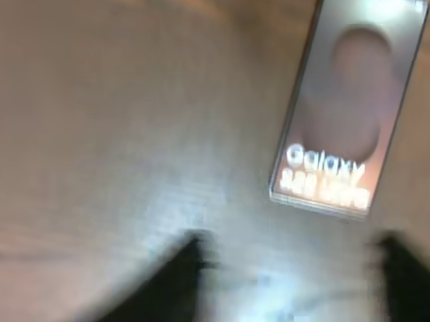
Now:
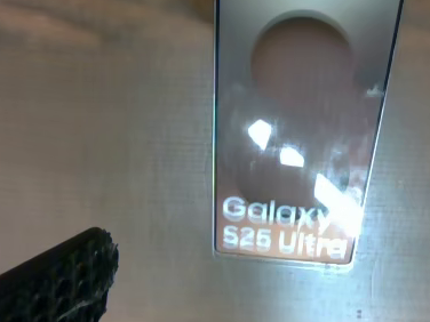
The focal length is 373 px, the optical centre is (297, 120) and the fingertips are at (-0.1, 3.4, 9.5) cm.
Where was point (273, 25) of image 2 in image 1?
[350, 29]
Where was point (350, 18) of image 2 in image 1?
[394, 35]
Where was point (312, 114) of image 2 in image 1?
[362, 94]
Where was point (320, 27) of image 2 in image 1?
[376, 37]
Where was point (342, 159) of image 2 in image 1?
[376, 128]
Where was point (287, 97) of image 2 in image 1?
[349, 79]
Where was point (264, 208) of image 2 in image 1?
[316, 156]
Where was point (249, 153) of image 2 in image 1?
[317, 113]
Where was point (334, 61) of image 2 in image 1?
[379, 60]
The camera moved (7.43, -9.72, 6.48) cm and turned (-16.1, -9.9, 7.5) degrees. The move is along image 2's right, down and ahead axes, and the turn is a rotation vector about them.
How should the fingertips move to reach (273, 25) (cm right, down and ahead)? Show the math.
Same point in image 1: (350, 29)
Lens distortion: small
With the camera's turn undone = (350, 29) rotated by (16.1, 9.9, -7.5) degrees = (407, -113)
Shift in y = -113 - 25 = -138 px
Pixels from centre = -113 - 120 = -233 px
Depth = (focal length * move down - pixels from centre * move ahead) / shift = (373 * (-9.72) - (-233) * 6.48) / (-138) = (-3625.56 - (-1509.84)) / (-138) = -2115.72 / (-138) = 15.3 cm
Right of the camera = (x - centre x) * depth / focal length = (273 - 297) * 15.3 / 373 = -1.0 cm
Down from the camera = (y - centre y) * depth / focal length = (25 - 120) * 15.3 / 373 = -3.9 cm
Offset = (right, down, depth) - fingertips = (-1.0, -3.9, 15.3) - (-0.1, 3.4, 9.5) = (-0.9, -7.3, 5.8) cm
Would closing now pinch that exact spot? no
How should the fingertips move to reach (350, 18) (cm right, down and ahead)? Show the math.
Same point in image 1: (394, 35)
Lens distortion: small
With the camera's turn undone = (394, 35) rotated by (16.1, 9.9, -7.5) degrees = (462, -116)
Shift in y = -116 - 18 = -134 px
Pixels from centre = -116 - 120 = -236 px
Depth = (focal length * move down - pixels from centre * move ahead) / shift = (373 * (-9.72) - (-236) * 6.48) / (-134) = (-3625.56 - (-1529.28)) / (-134) = -2096.28 / (-134) = 15.6 cm
Right of the camera = (x - centre x) * depth / focal length = (350 - 297) * 15.6 / 373 = 2.2 cm
Down from the camera = (y - centre y) * depth / focal length = (18 - 120) * 15.6 / 373 = -4.3 cm
Offset = (right, down, depth) - fingertips = (2.2, -4.3, 15.6) - (-0.1, 3.4, 9.5) = (2.3, -7.7, 6.1) cm
Would closing now pinch that exact spot? no
